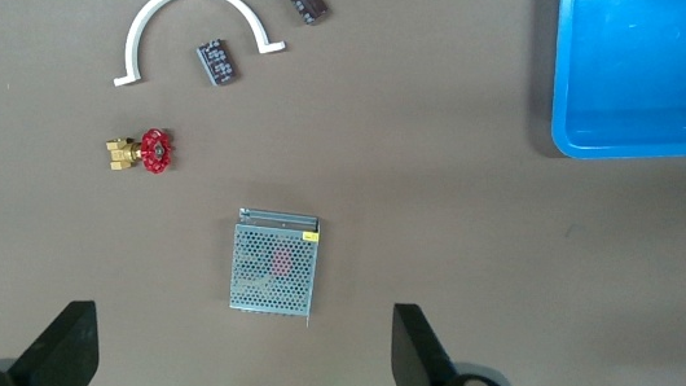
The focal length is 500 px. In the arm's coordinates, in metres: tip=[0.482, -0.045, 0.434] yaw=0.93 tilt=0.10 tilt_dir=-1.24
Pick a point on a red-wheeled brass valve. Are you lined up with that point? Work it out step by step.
Red-wheeled brass valve: at (152, 152)
Spot straight below the gripper: (288, 130)
Offset right in the image ≈ -0.155 m
Offset up in the image ≈ -0.018 m
Image right, in the arm's axes = (cos(yaw), sin(yaw)) = (cos(0.93), sin(0.93)) = (0.598, 0.802)
Image up, in the arm's axes = (-sin(yaw), cos(yaw)) = (-0.802, 0.598)
Move = offset right × image right + offset up × image up = -0.155 × (0.598, 0.802) + (-0.018) × (-0.802, 0.598) = (-0.078, -0.135) m
New position = tip + move = (0.482, -0.045) + (-0.078, -0.135) = (0.404, -0.180) m
Length of the move = √((-0.078)² + (-0.135)²) = 0.156 m
Lined up (within 0.02 m)? 0.156 ≥ 0.02, so no
